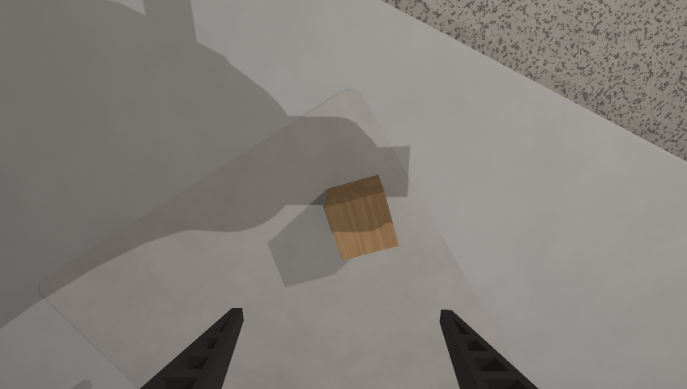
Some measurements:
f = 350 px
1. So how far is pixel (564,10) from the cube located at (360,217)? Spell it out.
Eighty-five centimetres.
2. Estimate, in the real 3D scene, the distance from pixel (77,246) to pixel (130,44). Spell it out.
Sixteen centimetres.
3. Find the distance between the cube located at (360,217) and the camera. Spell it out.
Twenty-three centimetres.
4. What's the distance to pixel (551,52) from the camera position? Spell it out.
Eighty-two centimetres.
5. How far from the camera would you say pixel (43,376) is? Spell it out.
Thirty-two centimetres.
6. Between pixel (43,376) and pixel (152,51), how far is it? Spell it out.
Thirty-one centimetres.
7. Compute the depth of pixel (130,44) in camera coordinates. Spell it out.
Twenty-three centimetres.
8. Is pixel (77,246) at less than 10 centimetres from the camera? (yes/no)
No.
